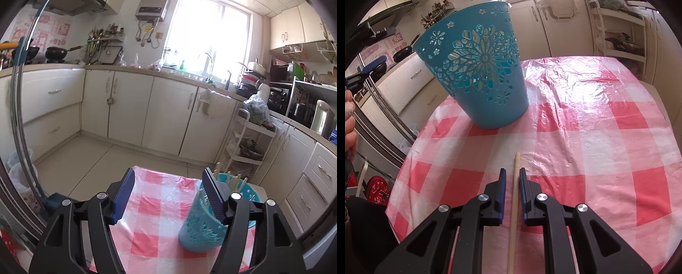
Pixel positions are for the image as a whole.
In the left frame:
i need the depth for the basket located at (202, 231)
A. 157 mm B. 92 mm
=> A
Please report the distance between the lens and the spot at (171, 166).
A. 1191 mm B. 665 mm
=> A
Give the depth of the spot at (185, 30) relative to the camera.
A. 1244 mm B. 631 mm
=> A
distance camera the spot at (70, 168)
A. 296 mm B. 789 mm C. 483 mm D. 1287 mm
=> B
I want to know how far the spot at (154, 124) is from the camera.
A. 1136 mm B. 2230 mm
=> A
Could you estimate how far the spot at (179, 30) is from the camera?
A. 1247 mm B. 2701 mm C. 5849 mm D. 576 mm
=> A
